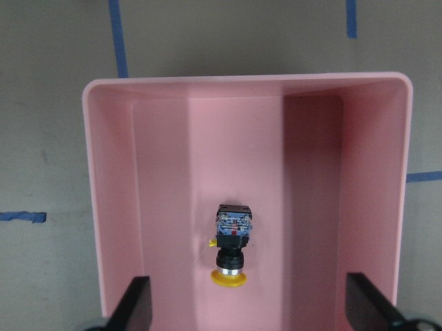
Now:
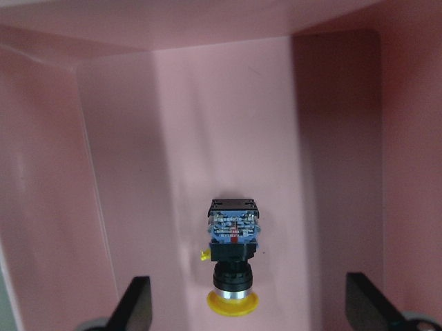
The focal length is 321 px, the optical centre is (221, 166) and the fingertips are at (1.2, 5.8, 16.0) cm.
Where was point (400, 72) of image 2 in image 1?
[356, 125]
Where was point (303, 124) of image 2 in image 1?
[287, 156]
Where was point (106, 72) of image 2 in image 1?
[153, 109]
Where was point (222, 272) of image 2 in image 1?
[224, 255]
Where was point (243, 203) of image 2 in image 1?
[241, 208]
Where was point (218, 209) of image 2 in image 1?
[224, 211]
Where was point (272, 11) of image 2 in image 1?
[271, 82]
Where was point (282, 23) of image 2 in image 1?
[277, 88]
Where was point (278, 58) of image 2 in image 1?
[273, 110]
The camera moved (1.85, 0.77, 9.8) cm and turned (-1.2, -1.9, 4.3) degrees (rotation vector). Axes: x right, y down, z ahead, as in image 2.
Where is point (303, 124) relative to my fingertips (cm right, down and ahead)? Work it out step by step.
Match in image 1: (287, 156)
Lens distortion: small
With the camera's turn undone = (287, 156) rotated by (1.2, 1.9, -4.3) degrees = (297, 144)
Parallax in y = 144 − 124 = 20 px
Pixels from centre = 144 − 166 = -22 px
Depth = (focal length × move down − pixels from centre × move ahead) ÷ parallax = (321 × 0.77 − (-22) × 9.8) ÷ 20 = (247.17 − (-215.6)) ÷ 20 = 462.77 ÷ 20 = 23.1 cm
Right of the camera = (x − centre x) × depth ÷ focal length = (303 − 221) × 23.1 ÷ 321 = 5.9 cm
Down from the camera = (y − centre y) × depth ÷ focal length = (124 − 166) × 23.1 ÷ 321 = -3.0 cm
Offset = (right, down, depth) − fingertips = (5.9, -3.0, 23.1) − (1.2, 5.8, 16.0) = (4.7, -8.8, 7.1) cm
Is that point where the fingertips would close? no
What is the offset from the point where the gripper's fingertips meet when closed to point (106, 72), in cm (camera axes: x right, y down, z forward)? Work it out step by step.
Match in image 1: (153, 109)
Lens distortion: small
With the camera's turn undone = (153, 109) rotated by (1.2, 1.9, -4.3) degrees = (159, 107)
Parallax in x = 159 − 106 = 53 px
Pixels from centre = 159 − 221 = -62 px
Depth = (focal length × move right − pixels from centre × move ahead) ÷ parallax = (321 × 1.85 − (-62) × 9.8) ÷ 53 = (593.85 − (-607.6)) ÷ 53 = 1201.45 ÷ 53 = 22.7 cm
Right of the camera = (x − centre x) × depth ÷ focal length = (106 − 221) × 22.7 ÷ 321 = -8.1 cm
Down from the camera = (y − centre y) × depth ÷ focal length = (72 − 166) × 22.7 ÷ 321 = -6.6 cm
Offset = (right, down, depth) − fingertips = (-8.1, -6.6, 22.7) − (1.2, 5.8, 16.0) = (-9.3, -12.4, 6.7) cm
Is that point where the fingertips would close? no
